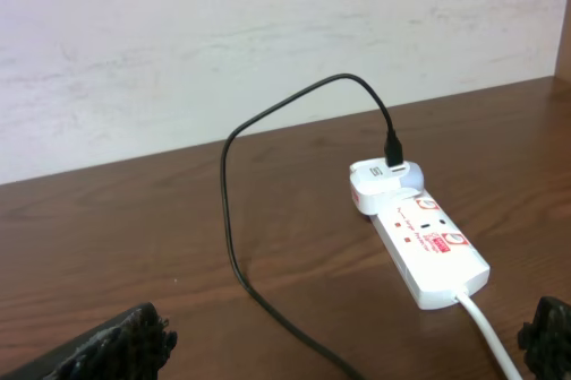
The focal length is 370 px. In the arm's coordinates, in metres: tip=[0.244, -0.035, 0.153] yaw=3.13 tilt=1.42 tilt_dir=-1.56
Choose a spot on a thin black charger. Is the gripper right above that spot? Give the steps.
Thin black charger: at (226, 204)
Spot straight below the gripper: below the picture
Error right in the picture ~ -0.149 m
Error up in the picture ~ 0.287 m
Picture right, in the arm's axes = (cos(yaw), sin(yaw)) = (cos(3.13), sin(3.13)) = (-1.000, 0.012)
Picture up, in the arm's axes = (-sin(yaw), cos(yaw)) = (-0.012, -1.000)
Move = error right * picture right + error up * picture up = -0.149 * (-1.000, 0.012) + 0.287 * (-0.012, -1.000) = (0.146, -0.289) m
Target = tip + move = (0.244, -0.035) + (0.146, -0.289) = (0.390, -0.324) m
Length of the move = sqrt(0.146**2 + (-0.289)**2) = 0.324 m
Lined up (within 0.02 m)? 0.324 >= 0.02, so no
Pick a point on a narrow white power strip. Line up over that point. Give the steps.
Narrow white power strip: at (434, 236)
Spot straight below the gripper: below the picture
Error right in the picture ~ 0.064 m
Error up in the picture ~ 0.183 m
Picture right, in the arm's axes = (cos(yaw), sin(yaw)) = (cos(3.13), sin(3.13)) = (-1.000, 0.012)
Picture up, in the arm's axes = (-sin(yaw), cos(yaw)) = (-0.012, -1.000)
Move = error right * picture right + error up * picture up = 0.064 * (-1.000, 0.012) + 0.183 * (-0.012, -1.000) = (-0.066, -0.182) m
Target = tip + move = (0.244, -0.035) + (-0.066, -0.182) = (0.178, -0.217) m
Length of the move = sqrt((-0.066)**2 + (-0.182)**2) = 0.194 m
Lined up before moving (within 0.02 m)? 0.194 >= 0.02, so no
